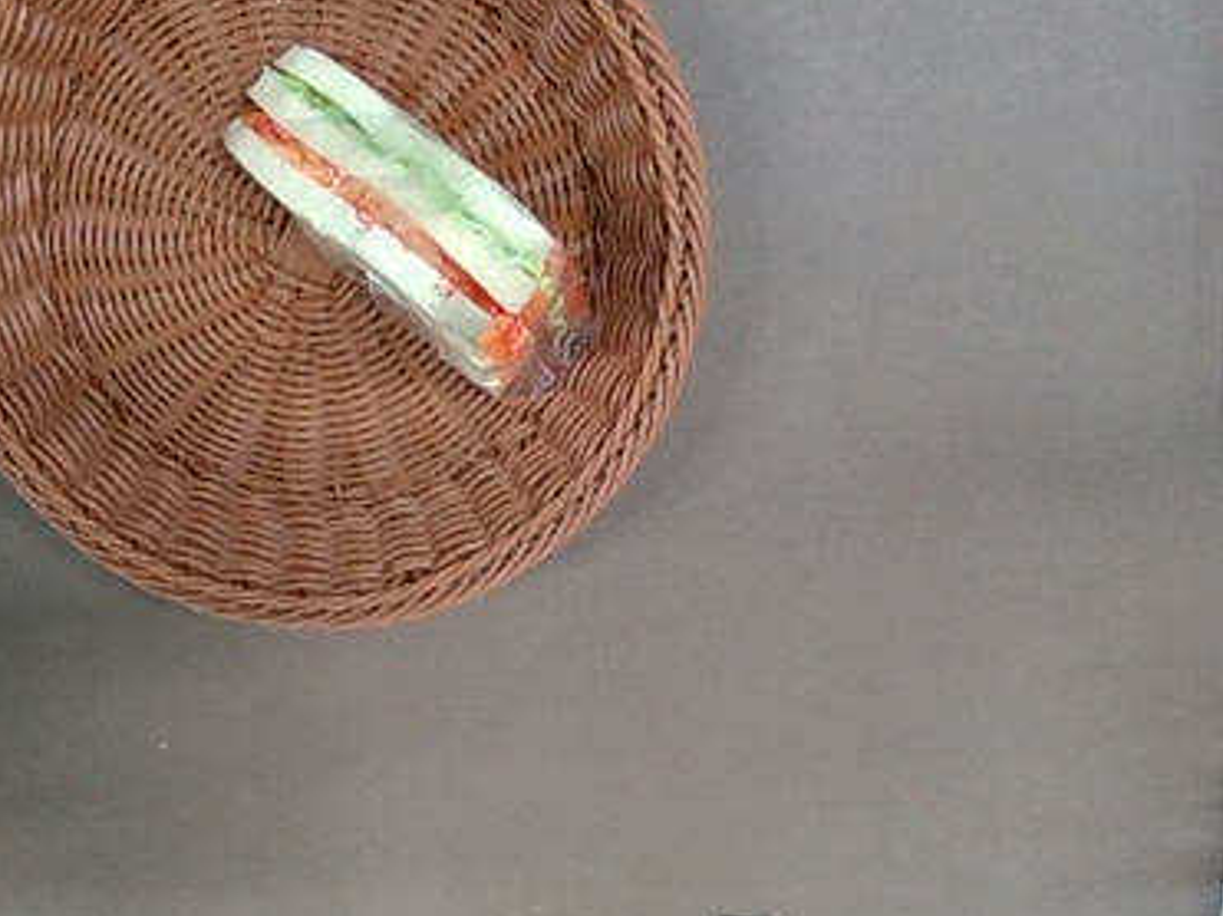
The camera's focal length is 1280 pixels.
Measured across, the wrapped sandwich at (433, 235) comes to 2 inches.
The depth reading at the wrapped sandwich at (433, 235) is 16 inches.
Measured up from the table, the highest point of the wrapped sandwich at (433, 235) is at 5 inches.
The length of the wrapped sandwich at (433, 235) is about 6 inches.
